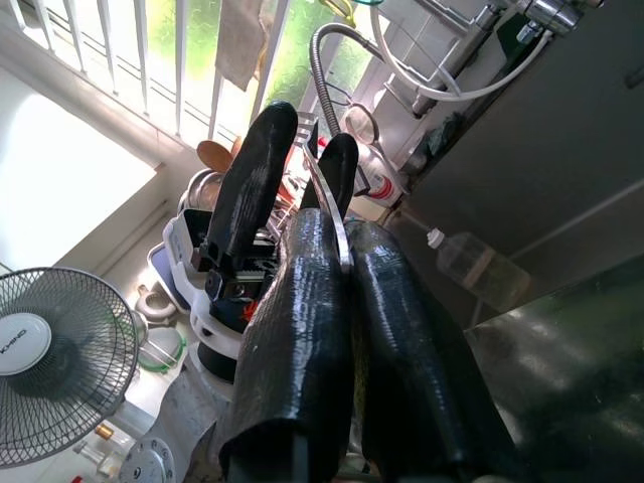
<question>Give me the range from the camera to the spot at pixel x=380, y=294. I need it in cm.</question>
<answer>Estimated at 6.5 centimeters.</answer>
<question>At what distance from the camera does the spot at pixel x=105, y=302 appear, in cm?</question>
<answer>The spot at pixel x=105, y=302 sits about 84.2 centimeters away.</answer>
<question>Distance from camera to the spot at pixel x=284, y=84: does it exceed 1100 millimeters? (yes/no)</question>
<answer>No.</answer>
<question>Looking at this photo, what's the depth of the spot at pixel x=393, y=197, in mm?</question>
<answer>Roughly 733 millimeters from the viewpoint.</answer>
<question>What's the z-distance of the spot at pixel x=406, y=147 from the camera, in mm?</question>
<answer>Roughly 707 millimeters.</answer>
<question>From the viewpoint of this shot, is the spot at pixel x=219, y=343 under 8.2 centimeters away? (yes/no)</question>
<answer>No.</answer>
